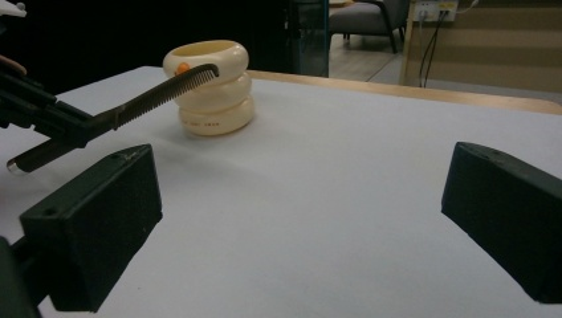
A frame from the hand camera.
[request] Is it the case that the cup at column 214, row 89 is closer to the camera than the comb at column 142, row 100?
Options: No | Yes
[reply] No
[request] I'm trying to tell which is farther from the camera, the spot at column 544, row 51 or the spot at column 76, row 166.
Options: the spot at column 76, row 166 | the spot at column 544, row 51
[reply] the spot at column 544, row 51
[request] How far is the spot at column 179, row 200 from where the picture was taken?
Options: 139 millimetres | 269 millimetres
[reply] 269 millimetres
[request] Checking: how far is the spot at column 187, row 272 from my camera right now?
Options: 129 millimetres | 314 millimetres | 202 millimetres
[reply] 202 millimetres
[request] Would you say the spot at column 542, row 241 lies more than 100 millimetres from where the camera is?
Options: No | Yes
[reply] No
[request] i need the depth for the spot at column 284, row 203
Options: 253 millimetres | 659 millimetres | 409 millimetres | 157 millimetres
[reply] 253 millimetres
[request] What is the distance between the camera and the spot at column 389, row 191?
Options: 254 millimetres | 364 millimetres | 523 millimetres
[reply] 254 millimetres
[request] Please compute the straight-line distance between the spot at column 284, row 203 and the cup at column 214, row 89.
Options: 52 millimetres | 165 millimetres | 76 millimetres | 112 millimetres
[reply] 165 millimetres
